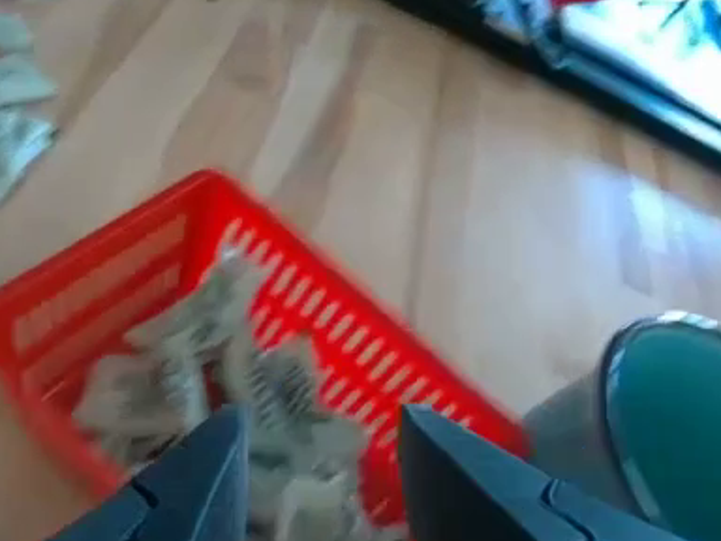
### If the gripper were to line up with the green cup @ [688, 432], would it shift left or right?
Right

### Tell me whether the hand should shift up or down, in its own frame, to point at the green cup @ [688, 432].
Down

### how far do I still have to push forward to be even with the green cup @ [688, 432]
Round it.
0.10 meters

